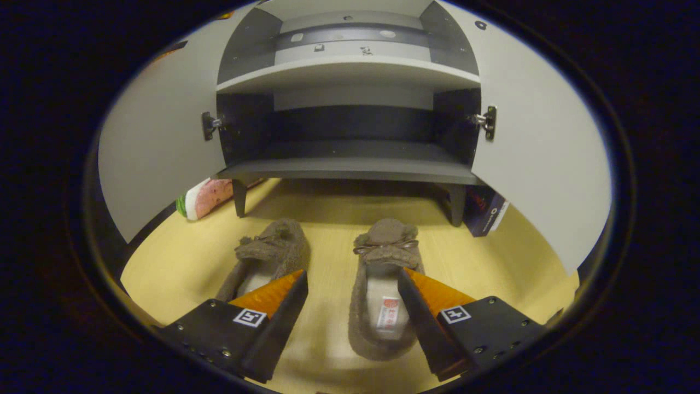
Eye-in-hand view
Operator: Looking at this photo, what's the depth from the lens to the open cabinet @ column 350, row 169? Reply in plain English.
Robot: Close to 0.260m.
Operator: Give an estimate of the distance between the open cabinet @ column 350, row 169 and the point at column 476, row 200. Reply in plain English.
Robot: Approximately 0.255m.
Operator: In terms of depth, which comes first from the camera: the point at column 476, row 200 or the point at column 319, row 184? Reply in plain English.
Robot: The closer one is the point at column 476, row 200.
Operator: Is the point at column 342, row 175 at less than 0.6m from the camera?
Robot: yes
